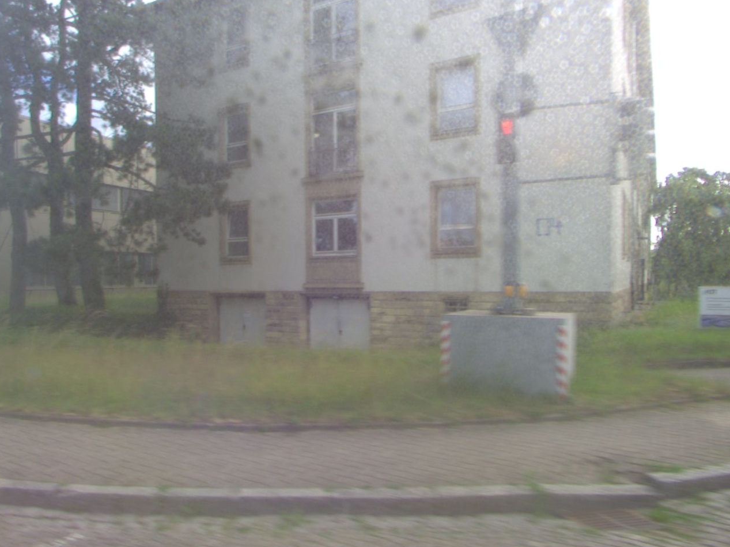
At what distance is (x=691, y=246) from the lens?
110 feet

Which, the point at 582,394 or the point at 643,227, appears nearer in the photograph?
the point at 582,394

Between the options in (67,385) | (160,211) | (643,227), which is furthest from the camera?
(643,227)

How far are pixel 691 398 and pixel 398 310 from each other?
36.9 feet

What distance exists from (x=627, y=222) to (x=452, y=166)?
24.5ft

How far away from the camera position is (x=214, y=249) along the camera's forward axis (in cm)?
2142

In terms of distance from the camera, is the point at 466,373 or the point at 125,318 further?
the point at 125,318

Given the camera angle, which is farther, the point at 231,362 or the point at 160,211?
the point at 160,211

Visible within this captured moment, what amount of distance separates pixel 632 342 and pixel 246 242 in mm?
14566

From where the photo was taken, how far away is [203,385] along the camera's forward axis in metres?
6.71

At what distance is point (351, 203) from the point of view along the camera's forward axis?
22.8 metres

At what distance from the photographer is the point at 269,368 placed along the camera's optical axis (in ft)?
25.3

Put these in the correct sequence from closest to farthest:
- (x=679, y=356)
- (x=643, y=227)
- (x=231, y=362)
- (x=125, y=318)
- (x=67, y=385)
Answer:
(x=67, y=385)
(x=231, y=362)
(x=679, y=356)
(x=125, y=318)
(x=643, y=227)

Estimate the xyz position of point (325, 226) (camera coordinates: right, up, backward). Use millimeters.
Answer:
(-1509, 1692, -21286)

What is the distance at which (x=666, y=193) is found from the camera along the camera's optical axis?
102 feet

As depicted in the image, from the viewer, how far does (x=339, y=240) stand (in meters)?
19.2

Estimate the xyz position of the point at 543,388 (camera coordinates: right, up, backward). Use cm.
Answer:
(200, -126, -657)

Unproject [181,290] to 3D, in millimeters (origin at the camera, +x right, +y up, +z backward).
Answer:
(-7356, -646, -22139)

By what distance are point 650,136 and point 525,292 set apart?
2.22 m

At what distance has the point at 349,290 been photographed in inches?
738

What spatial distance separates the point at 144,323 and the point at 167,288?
211cm

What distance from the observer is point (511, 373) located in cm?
670

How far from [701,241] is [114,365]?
105 ft
